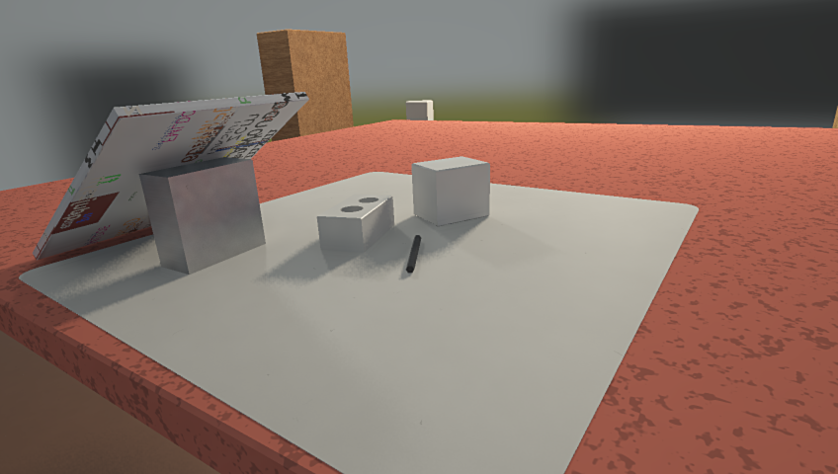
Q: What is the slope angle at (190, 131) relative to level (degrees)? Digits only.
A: 33
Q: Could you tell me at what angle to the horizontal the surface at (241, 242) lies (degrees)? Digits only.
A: 90
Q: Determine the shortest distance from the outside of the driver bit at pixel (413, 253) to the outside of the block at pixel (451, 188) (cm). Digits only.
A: 3.6
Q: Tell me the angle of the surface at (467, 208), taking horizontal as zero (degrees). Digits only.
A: 90
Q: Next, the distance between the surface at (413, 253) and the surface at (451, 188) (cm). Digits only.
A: 8.9
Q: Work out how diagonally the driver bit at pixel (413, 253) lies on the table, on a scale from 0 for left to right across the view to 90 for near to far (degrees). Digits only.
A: 85
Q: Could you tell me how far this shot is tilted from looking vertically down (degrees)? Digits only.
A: 71
